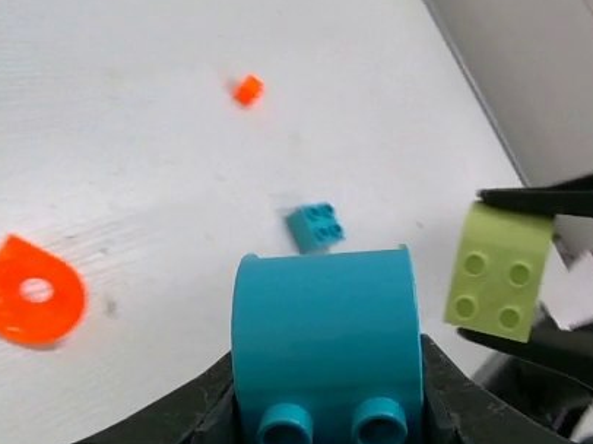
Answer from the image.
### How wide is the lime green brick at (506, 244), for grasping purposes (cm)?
roughly 3.0 centimeters

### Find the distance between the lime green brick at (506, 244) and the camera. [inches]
8.0 inches or so.

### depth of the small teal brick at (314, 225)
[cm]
Approximately 42.1 centimeters.

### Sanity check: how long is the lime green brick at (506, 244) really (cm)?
around 4.3 centimeters

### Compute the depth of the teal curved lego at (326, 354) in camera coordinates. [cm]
Approximately 10.0 centimeters.

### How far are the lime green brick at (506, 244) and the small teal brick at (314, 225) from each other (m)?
Just about 0.236 meters.

